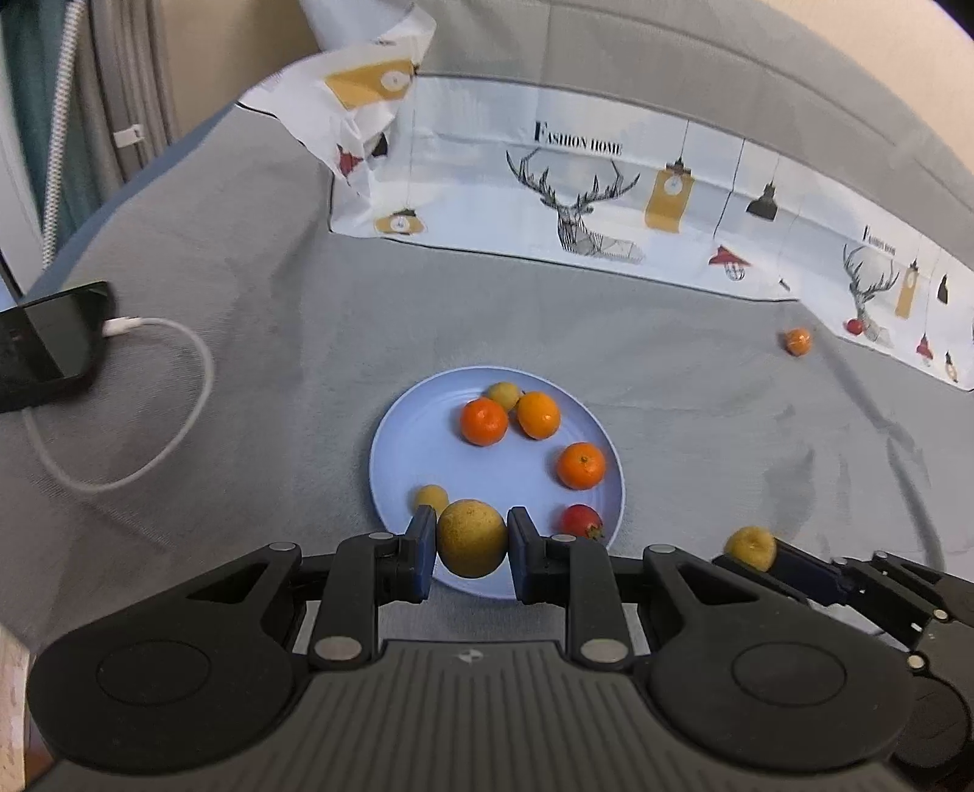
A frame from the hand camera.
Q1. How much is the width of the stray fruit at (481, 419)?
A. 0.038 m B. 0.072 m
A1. A

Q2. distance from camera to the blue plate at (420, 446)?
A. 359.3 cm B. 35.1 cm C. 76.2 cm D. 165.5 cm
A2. B

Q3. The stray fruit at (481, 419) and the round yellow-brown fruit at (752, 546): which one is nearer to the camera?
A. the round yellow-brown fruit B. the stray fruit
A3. A

